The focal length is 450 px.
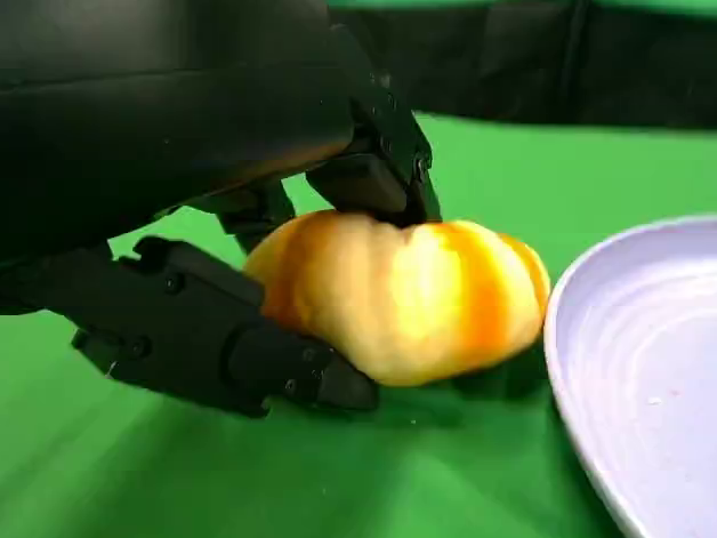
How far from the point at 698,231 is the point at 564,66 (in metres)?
0.584

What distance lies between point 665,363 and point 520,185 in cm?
16.1

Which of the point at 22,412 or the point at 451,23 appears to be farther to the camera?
the point at 451,23

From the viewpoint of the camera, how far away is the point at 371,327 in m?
0.117

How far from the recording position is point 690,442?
4.66 inches

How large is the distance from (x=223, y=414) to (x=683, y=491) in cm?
12.6

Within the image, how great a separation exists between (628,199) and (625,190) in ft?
0.046

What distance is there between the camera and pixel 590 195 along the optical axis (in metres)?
0.259

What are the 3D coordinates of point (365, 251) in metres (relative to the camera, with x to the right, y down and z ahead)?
(0.002, -0.005, 0.123)

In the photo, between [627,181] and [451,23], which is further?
[451,23]

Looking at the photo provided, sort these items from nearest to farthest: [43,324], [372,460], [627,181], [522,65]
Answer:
[372,460], [43,324], [627,181], [522,65]

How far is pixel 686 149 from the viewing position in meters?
0.318

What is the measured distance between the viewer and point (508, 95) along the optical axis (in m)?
0.709

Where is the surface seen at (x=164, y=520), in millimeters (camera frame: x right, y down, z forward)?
(-49, 64, 113)

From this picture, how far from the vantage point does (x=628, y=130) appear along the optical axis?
670 millimetres

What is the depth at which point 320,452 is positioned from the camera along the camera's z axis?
0.413 ft

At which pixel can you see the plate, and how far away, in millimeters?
[647,385], 135 millimeters

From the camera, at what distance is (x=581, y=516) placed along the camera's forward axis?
0.345 feet

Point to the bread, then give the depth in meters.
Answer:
(408, 295), 0.119 meters
